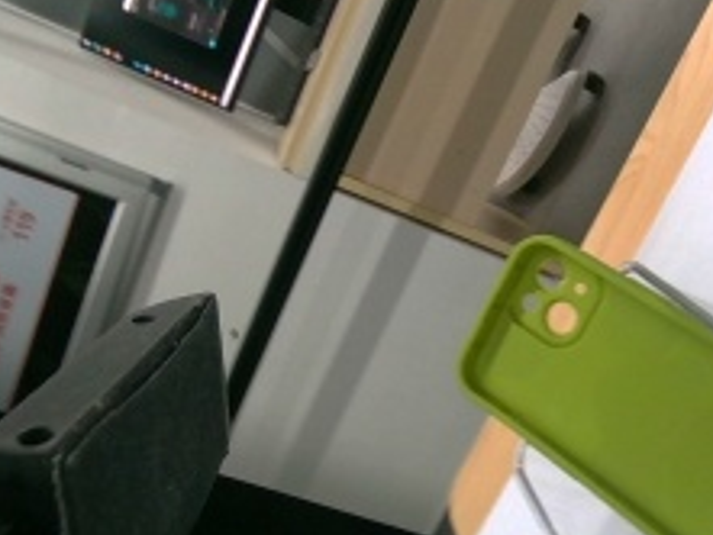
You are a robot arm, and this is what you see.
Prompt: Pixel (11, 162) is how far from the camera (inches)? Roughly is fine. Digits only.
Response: 51

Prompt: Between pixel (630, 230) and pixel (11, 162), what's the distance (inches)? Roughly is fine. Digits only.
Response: 46

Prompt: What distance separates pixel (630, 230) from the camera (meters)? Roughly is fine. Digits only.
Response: 0.43

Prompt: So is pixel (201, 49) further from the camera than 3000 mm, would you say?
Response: no

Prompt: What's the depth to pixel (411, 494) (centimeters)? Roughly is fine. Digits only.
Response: 166

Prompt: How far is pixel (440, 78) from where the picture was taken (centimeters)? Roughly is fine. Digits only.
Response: 138

